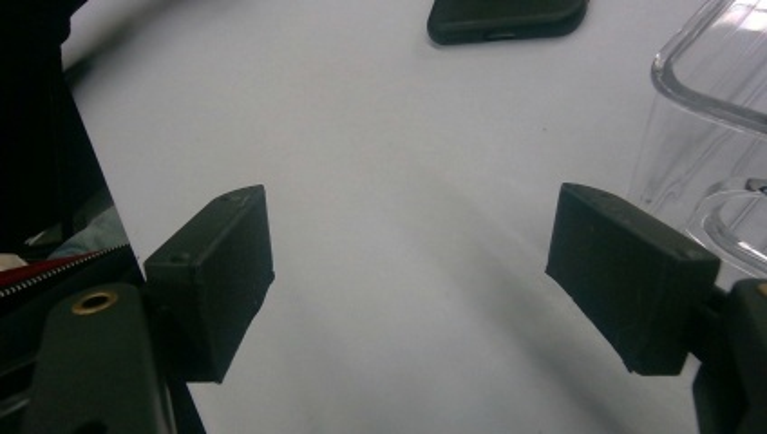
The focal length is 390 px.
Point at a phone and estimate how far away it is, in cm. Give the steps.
Pixel: (467, 22)
Opposite edges: (427, 22), (579, 22)
Apparent span = 579 - 427 = 152 px
True span ≈ 7.4 cm
Distance = focal length * true span / apparent span = 390 * 7.4 / 152 = 19.0 cm
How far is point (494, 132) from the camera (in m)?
0.17
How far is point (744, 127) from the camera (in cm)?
7.1
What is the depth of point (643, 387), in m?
0.11
